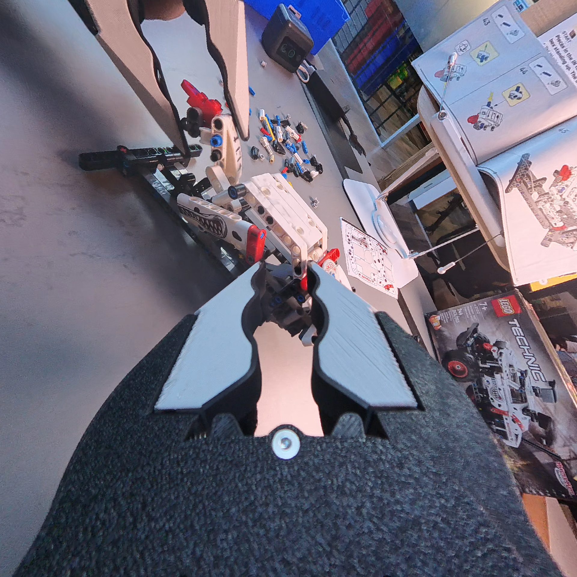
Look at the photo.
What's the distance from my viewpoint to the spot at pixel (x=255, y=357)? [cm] ~7.7 cm.
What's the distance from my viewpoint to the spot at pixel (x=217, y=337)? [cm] ~8.3 cm.
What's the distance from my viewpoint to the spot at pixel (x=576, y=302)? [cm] ~259.1 cm.
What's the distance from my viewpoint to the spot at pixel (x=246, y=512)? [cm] ~4.2 cm.
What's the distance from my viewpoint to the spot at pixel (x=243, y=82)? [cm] ~15.2 cm.
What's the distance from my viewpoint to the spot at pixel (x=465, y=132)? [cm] ~33.7 cm.
